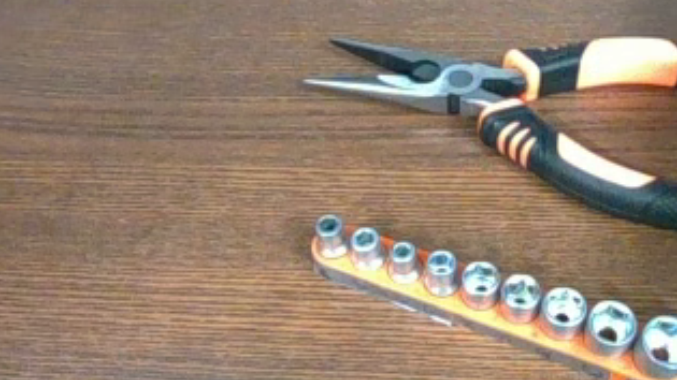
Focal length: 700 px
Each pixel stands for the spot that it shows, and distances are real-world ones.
How far apart, point to point, are pixel <461, 22> and pixel <430, 262>? Say it as you would aloud.
Answer:
Thirteen centimetres
nearer the camera? pixel <628, 129> or pixel <430, 262>
Answer:
Pixel <430, 262>
Given 60 centimetres, is pixel <304, 65> nearer the camera than that? (yes/no)
Answer:
Yes
Tell which is farther away: pixel <239, 252> or pixel <61, 99>.
Answer:
Pixel <61, 99>
Find the depth of pixel <461, 22>. Say it as you would aloud.
Answer:
Thirty centimetres
From this vantage point, how far off is pixel <503, 323>? Say it as you would aloud.
Answer:
Twenty centimetres
what's the real distance pixel <304, 65> to pixel <503, 323>
Say it as you would aloud.
Answer:
Fifteen centimetres
